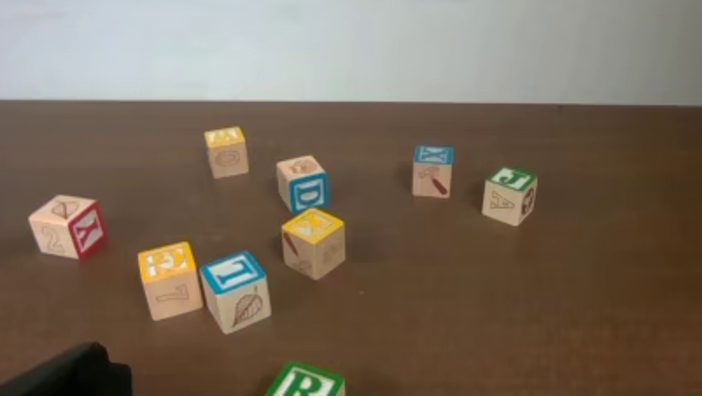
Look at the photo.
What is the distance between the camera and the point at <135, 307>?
36.3 centimeters
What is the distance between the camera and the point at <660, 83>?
59.4 centimeters
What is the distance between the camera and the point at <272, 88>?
62.3 centimeters
